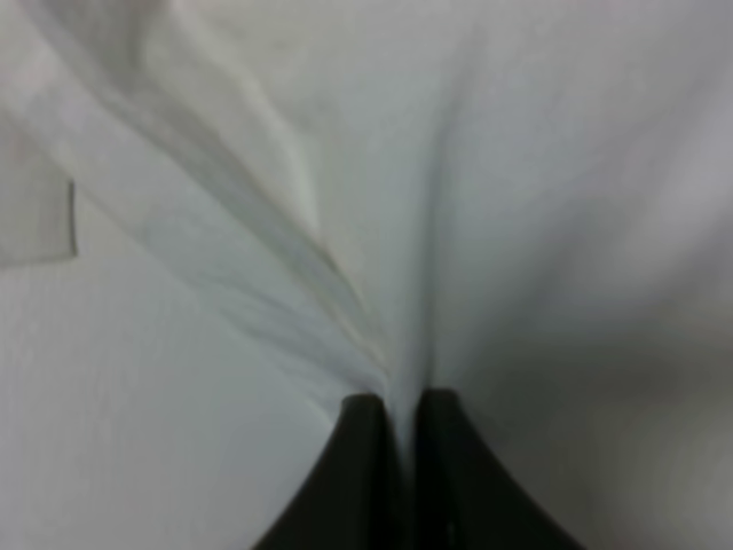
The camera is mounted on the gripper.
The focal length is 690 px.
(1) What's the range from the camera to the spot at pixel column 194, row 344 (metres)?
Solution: 0.142 m
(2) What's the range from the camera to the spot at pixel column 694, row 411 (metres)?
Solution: 0.135 m
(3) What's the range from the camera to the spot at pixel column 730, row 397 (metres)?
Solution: 0.134 m
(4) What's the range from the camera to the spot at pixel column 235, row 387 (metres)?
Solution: 0.141 m
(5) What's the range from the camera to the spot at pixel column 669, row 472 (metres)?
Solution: 0.134 m
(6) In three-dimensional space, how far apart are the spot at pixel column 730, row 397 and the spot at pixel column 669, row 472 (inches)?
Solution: 0.7 in
